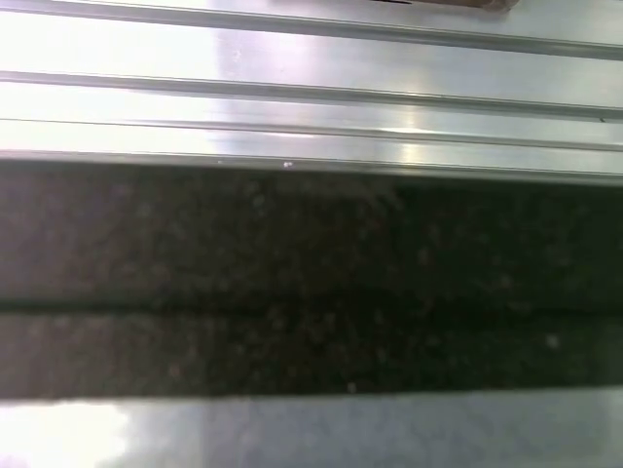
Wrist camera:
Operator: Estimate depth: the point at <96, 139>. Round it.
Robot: 0.20 m
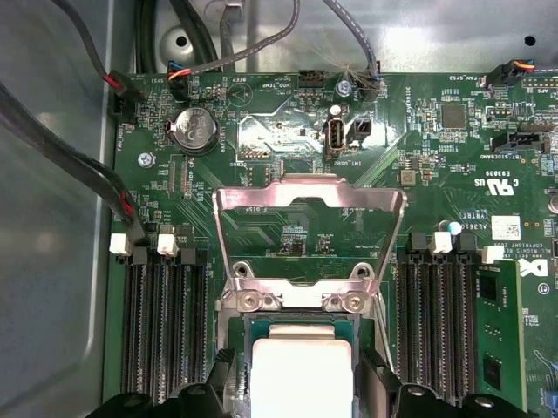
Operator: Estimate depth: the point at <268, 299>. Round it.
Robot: 0.15 m
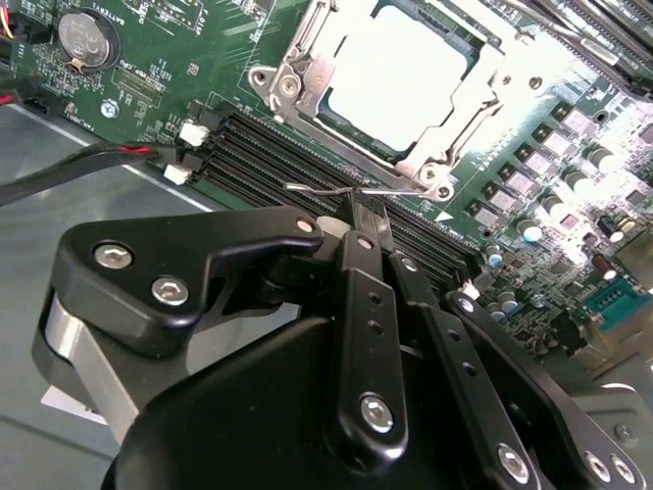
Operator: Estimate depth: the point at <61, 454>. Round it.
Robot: 0.10 m
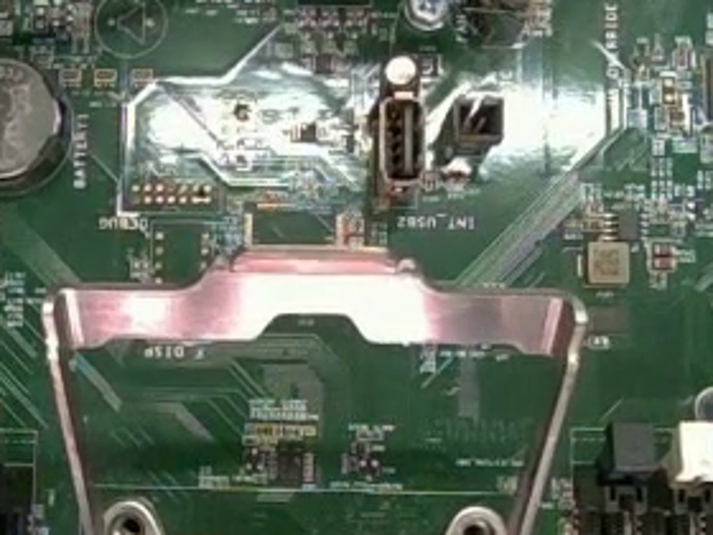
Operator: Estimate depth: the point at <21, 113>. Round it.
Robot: 0.16 m
